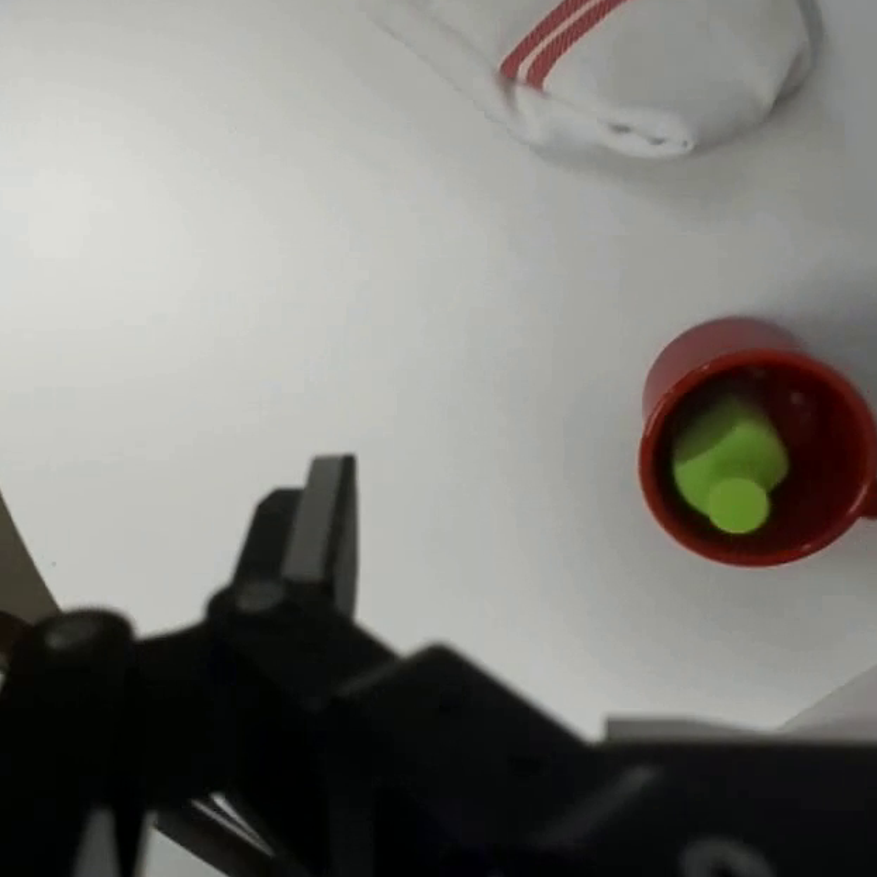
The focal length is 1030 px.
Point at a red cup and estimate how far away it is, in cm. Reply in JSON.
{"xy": [736, 355], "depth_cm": 43.9}
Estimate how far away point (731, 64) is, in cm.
43.2
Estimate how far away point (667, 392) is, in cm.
44.5
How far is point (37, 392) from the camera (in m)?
0.55
